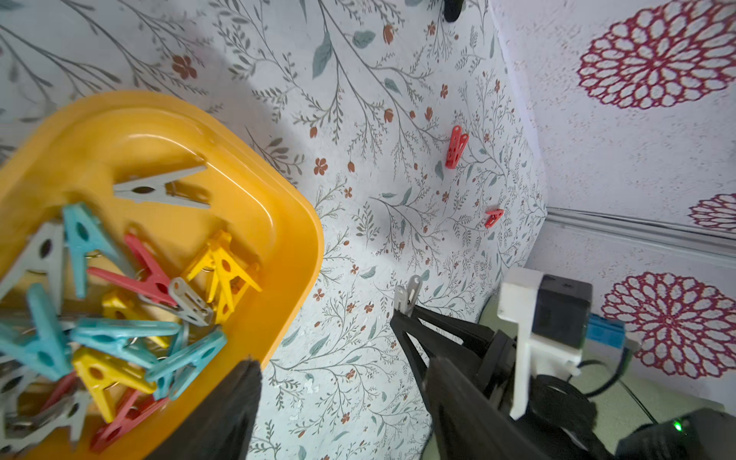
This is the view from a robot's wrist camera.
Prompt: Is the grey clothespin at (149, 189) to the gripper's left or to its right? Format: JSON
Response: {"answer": "left"}

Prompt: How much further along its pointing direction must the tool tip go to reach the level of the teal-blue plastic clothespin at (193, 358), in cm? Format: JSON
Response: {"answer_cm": 7.4}

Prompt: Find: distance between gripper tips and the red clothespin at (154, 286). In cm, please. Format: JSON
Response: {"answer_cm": 16.1}

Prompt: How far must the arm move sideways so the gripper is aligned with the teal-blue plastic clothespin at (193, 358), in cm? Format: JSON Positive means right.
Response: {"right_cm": -12.2}

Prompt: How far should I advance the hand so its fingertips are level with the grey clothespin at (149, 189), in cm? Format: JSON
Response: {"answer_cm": 10.4}

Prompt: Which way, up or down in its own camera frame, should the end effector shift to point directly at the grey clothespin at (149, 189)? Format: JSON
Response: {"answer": "up"}

